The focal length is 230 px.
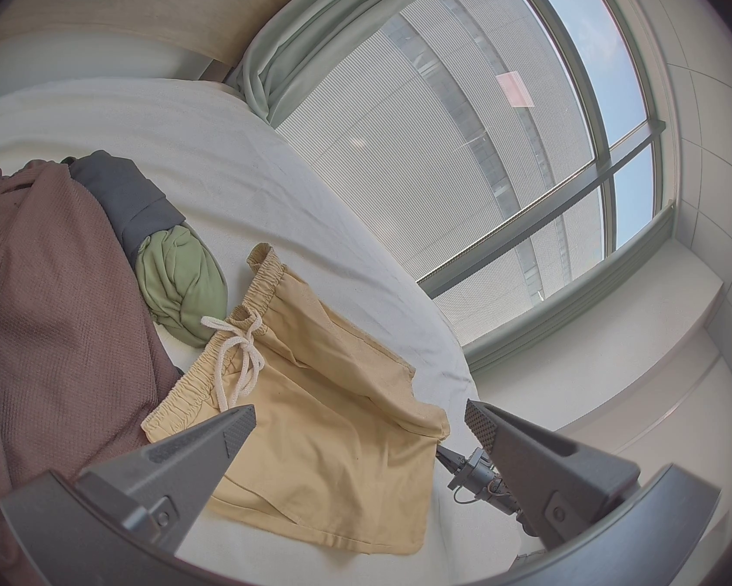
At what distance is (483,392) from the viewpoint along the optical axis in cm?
183.7

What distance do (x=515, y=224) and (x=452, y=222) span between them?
43.7cm

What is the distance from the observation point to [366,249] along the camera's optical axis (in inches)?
34.79

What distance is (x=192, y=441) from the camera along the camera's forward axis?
48mm

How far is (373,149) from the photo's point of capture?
40.48 inches

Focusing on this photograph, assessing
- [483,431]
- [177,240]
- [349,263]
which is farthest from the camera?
[349,263]

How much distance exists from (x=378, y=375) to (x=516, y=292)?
1.621 metres

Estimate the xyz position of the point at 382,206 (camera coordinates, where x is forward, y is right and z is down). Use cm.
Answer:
(122.7, 9.4, -48.9)

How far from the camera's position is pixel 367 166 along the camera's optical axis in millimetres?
1082

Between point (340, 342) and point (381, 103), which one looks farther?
point (381, 103)

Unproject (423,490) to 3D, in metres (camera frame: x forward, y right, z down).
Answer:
(0.328, 0.111, 0.366)

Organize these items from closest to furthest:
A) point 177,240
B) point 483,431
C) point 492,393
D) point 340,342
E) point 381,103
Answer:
point 483,431 → point 177,240 → point 340,342 → point 381,103 → point 492,393

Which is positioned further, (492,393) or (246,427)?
(492,393)

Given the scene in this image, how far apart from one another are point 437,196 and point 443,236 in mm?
263

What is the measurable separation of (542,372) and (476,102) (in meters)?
2.049

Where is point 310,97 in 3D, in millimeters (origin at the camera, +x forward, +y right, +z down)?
(834, -253, -920)

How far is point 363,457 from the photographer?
27.7 centimetres

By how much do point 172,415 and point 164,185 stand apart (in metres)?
0.306

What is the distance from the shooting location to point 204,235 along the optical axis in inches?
10.43

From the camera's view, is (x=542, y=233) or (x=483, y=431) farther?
(x=542, y=233)

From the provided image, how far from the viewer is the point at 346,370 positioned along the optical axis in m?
0.274

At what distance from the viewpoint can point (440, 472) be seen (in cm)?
41.4

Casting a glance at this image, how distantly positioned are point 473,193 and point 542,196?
0.549 metres
